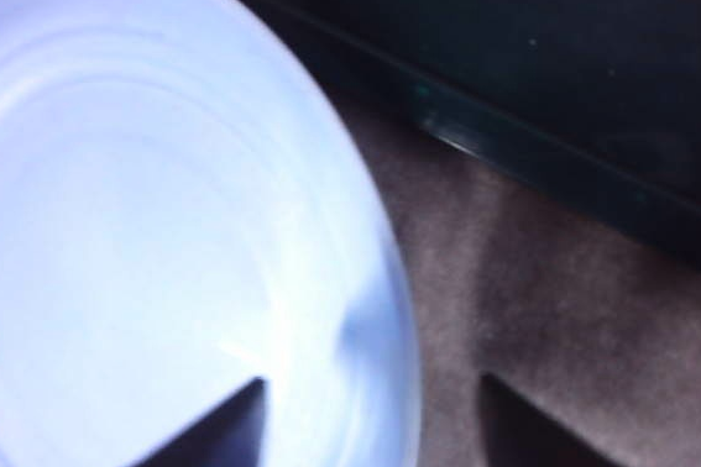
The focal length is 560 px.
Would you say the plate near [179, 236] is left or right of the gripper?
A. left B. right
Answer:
A
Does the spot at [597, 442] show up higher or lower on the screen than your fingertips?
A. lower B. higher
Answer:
A
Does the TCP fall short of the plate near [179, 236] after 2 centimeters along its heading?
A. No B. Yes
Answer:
B
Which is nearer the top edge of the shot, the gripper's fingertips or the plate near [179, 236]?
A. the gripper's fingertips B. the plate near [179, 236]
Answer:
B
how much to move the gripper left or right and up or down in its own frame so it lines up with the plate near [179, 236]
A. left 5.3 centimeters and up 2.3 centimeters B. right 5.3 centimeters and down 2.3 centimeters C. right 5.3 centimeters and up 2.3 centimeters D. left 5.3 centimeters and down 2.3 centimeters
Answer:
A
